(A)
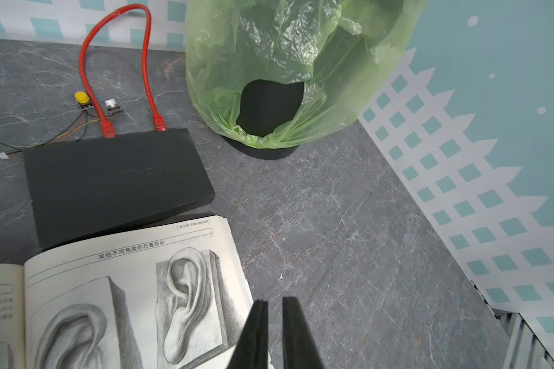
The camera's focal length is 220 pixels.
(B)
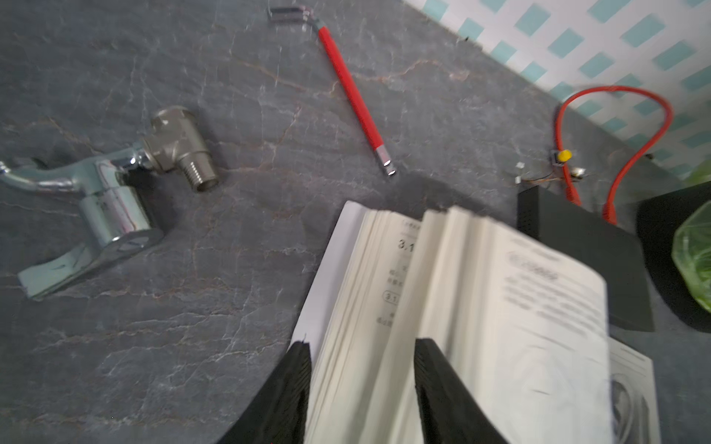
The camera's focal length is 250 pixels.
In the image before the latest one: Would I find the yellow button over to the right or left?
left
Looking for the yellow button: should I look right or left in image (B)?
right
